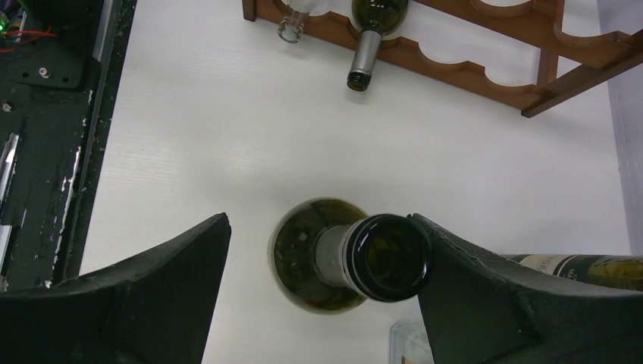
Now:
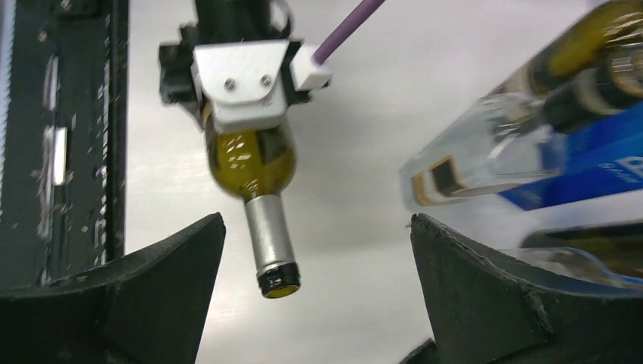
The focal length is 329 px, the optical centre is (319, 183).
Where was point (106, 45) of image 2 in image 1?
[82, 127]
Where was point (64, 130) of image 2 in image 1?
[8, 227]
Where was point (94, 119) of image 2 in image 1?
[49, 217]
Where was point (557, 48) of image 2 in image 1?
[596, 282]
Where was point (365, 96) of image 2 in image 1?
hidden
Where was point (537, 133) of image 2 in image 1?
out of view
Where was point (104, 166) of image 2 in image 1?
[49, 279]
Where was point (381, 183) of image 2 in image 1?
[367, 340]
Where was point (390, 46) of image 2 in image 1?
[404, 176]
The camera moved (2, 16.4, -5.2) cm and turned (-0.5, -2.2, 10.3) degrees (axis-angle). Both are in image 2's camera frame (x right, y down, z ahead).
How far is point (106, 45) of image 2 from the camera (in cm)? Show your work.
Same point in image 1: (82, 127)
Lens distortion: small
Corrected for the turn = (82, 127) rotated by (0.5, 2.2, -10.3) degrees = (94, 167)
Shift in y = 167 - 45 = 122 px
Pixels from centre = 167 - 183 = -16 px
Depth = (focal length · move down - pixels from centre · move ahead) / shift = (329 · 16.4 - (-16) · (-5.2)) / 122 = (5395.6 - 83.2) / 122 = 5312.4 / 122 = 43.5 cm
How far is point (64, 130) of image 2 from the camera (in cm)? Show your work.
Same point in image 1: (8, 227)
Lens distortion: small
Corrected for the turn = (8, 227) rotated by (0.5, 2.2, -10.3) degrees = (44, 274)
Shift in y = 274 - 130 = 144 px
Pixels from centre = 274 - 183 = 91 px
Depth = (focal length · move down - pixels from centre · move ahead) / shift = (329 · 16.4 - 91 · (-5.2)) / 144 = (5395.6 - (-473.2)) / 144 = 5868.8 / 144 = 40.8 cm
